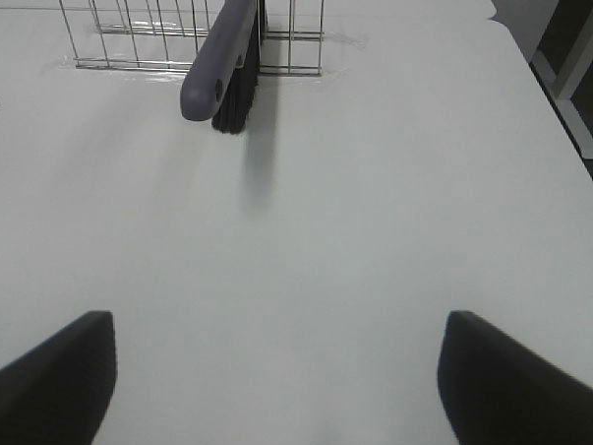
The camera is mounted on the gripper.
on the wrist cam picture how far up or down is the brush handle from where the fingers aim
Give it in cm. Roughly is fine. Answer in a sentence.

Move 6 cm up.

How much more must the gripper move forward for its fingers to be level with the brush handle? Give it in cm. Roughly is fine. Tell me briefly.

The brush handle: 31 cm.

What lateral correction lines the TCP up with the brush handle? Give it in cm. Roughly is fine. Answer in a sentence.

It's 4 cm left.

